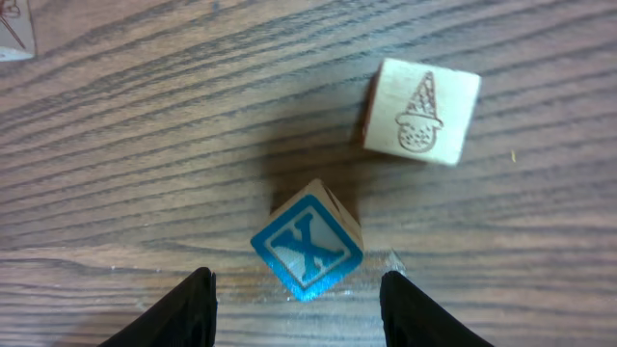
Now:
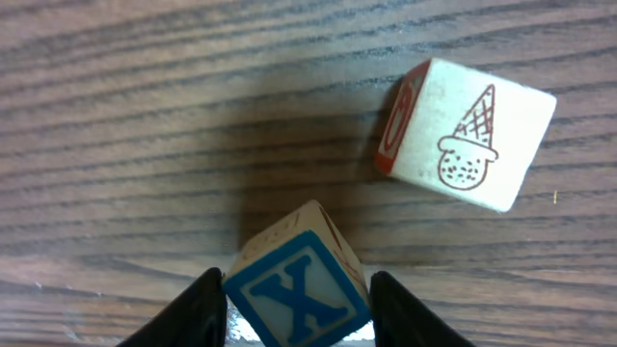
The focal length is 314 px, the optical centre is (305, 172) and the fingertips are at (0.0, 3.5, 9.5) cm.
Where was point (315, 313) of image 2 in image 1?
[320, 256]
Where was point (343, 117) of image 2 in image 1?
[332, 110]
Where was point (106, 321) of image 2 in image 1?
[165, 292]
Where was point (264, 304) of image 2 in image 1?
[282, 252]
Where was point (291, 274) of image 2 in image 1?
[300, 228]
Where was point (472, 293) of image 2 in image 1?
[456, 243]
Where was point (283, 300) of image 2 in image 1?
[296, 248]
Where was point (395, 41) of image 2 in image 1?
[367, 47]
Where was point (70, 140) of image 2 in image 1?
[128, 151]
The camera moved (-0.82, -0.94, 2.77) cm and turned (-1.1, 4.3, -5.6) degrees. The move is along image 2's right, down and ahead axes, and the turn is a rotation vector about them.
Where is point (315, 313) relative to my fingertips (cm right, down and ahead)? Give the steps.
Same point in image 1: (320, 256)
Lens distortion: small
Without the rotation = (320, 256) rotated by (1.1, -4.3, 5.6) degrees = (289, 250)
Disparity in y = 250 - 313 = -63 px
Pixels from centre = 250 - 172 = 78 px
Depth = (focal length × move down - pixels from centre × move ahead) / disparity = (314 × (-0.94) - 78 × 2.77) / (-63) = (-295.16 - 216.06) / (-63) = -511.22 / (-63) = 8.1 cm
Right of the camera = (x - centre x) × depth / focal length = (315 - 305) × 8.1 / 314 = 0.3 cm
Down from the camera = (y - centre y) × depth / focal length = (313 - 172) × 8.1 / 314 = 3.6 cm
From the fingertips = (right, down, depth) - fingertips = (0.3, 3.6, 8.1) - (0.0, 3.5, 9.5) = (0.3, 0.1, -1.4) cm
Would closing now pinch that exact spot? yes
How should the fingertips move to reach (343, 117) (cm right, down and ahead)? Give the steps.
Same point in image 1: (332, 110)
Lens distortion: small
Without the rotation = (332, 110) rotated by (1.1, -4.3, 5.6) degrees = (315, 106)
Disparity in x = 315 - 343 = -28 px
Pixels from centre = 315 - 305 = 10 px
Depth = (focal length × move right - pixels from centre × move ahead) / disparity = (314 × (-0.82) - 10 × 2.77) / (-28) = (-257.48 - 27.7) / (-28) = -285.18 / (-28) = 10.2 cm
Right of the camera = (x - centre x) × depth / focal length = (343 - 305) × 10.2 / 314 = 1.2 cm
Down from the camera = (y - centre y) × depth / focal length = (117 - 172) × 10.2 / 314 = -1.8 cm
From the fingertips = (right, down, depth) - fingertips = (1.2, -1.8, 10.2) - (0.0, 3.5, 9.5) = (1.2, -5.3, 0.7) cm
Would closing now pinch that exact spot? no
